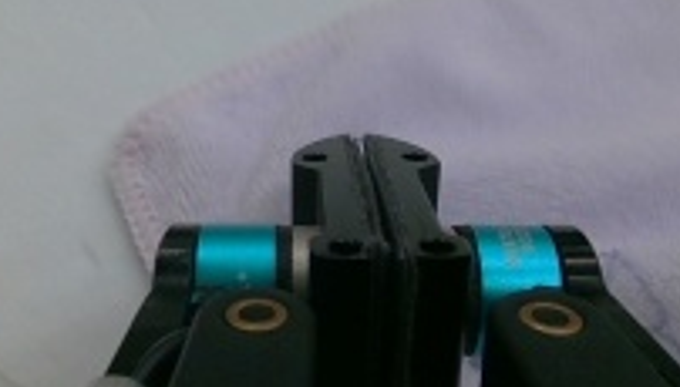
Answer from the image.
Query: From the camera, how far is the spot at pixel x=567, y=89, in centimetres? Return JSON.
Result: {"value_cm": 15}
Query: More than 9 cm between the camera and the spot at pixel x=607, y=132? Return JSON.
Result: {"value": true}
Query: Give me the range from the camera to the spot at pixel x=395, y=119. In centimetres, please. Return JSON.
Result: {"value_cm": 13}
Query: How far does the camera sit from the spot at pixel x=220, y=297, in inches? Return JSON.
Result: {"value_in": 3}
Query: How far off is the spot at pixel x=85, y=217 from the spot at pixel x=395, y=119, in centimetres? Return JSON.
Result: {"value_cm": 6}
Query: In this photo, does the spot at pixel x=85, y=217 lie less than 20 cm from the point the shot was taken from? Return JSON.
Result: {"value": true}
